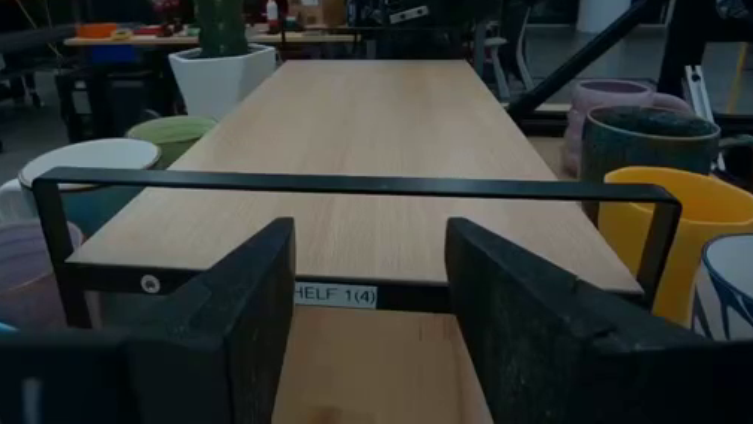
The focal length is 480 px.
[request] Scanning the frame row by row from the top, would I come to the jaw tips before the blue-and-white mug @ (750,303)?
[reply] Yes.
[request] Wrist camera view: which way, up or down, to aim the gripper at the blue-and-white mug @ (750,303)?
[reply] Down.
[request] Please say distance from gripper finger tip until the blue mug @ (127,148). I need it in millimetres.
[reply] 309 millimeters.
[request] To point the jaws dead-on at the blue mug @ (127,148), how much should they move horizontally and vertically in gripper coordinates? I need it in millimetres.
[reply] 169 millimeters left, then 62 millimeters down.
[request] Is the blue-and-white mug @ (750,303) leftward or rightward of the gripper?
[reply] Right.
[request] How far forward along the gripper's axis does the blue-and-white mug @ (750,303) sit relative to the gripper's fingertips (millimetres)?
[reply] 75 millimeters.
